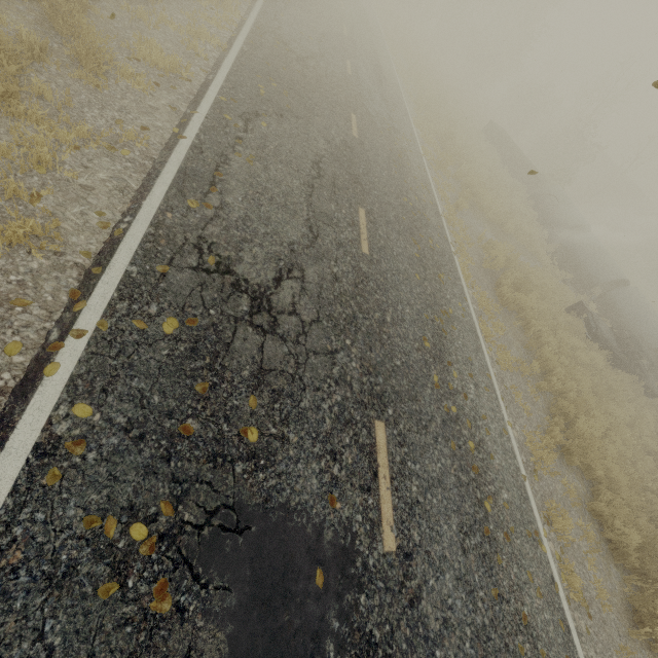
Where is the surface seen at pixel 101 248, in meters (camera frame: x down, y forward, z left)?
(-0.94, 3.84, 2.66)

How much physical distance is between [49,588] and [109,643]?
560 mm

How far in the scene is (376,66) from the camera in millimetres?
15922

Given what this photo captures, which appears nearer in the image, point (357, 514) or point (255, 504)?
point (255, 504)

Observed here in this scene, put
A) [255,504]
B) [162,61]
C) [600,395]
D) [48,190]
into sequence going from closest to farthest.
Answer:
[255,504], [48,190], [162,61], [600,395]

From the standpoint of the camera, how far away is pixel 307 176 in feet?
22.7

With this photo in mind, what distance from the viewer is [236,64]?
25.8 ft

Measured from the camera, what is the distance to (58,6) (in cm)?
498

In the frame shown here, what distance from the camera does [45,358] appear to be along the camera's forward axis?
2.97 m

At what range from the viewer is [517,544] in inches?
199

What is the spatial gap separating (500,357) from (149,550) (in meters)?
8.16

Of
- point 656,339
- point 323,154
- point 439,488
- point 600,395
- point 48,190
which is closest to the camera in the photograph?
point 48,190

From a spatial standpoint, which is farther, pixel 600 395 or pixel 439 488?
pixel 600 395

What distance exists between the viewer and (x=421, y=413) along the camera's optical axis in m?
5.20

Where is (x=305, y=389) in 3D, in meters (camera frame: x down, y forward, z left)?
(0.77, 4.20, 0.30)

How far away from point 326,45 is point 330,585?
16.4 metres

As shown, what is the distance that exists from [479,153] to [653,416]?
15.4 m

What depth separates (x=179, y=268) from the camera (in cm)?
412

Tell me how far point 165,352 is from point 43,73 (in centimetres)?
470

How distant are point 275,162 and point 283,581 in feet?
21.7

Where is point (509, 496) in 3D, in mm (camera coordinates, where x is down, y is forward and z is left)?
(2811, 5535, -3036)

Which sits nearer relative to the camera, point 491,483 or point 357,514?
point 357,514

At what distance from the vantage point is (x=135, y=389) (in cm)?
318
